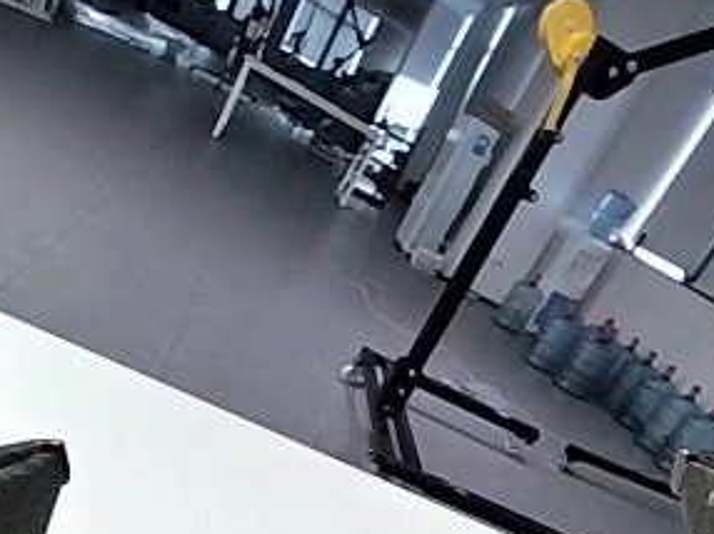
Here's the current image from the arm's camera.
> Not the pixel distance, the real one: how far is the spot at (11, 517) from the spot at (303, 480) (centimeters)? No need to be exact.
~35 cm
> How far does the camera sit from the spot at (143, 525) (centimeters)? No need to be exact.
~32 cm
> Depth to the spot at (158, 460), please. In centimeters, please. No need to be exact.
~37 cm
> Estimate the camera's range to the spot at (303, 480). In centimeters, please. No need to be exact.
~42 cm
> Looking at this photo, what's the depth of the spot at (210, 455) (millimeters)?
~397 mm
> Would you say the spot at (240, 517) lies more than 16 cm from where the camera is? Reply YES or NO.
YES
